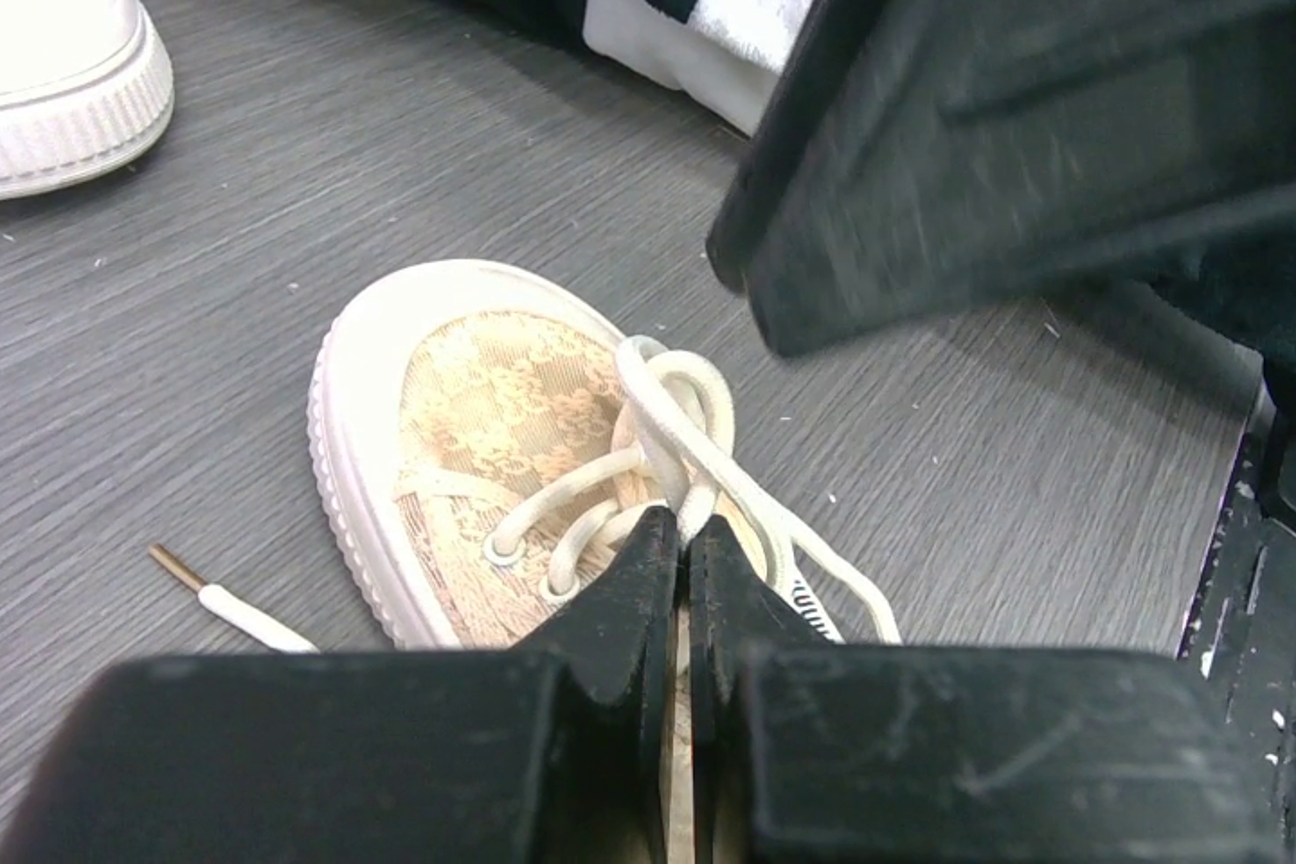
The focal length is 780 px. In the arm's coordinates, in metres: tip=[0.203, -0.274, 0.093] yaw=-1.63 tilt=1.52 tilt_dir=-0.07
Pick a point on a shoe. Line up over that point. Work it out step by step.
Shoe: at (51, 67)
Where the gripper would land: (681, 529)
Offset right in the image ≈ -0.174 m
Offset up in the image ≈ 0.134 m
Image right, in the arm's axes = (cos(yaw), sin(yaw)) = (cos(-1.63), sin(-1.63)) = (-0.059, -0.998)
Image up, in the arm's axes = (-sin(yaw), cos(yaw)) = (0.998, -0.059)
Move = offset right × image right + offset up × image up = -0.174 × (-0.059, -0.998) + 0.134 × (0.998, -0.059) = (0.144, 0.166) m
New position = tip + move = (0.203, -0.274) + (0.144, 0.166) = (0.347, -0.108) m
Length of the move = √(0.144² + 0.166²) = 0.220 m
Lined up to begin with (within 0.02 m)? 0.220 ≥ 0.02, so no
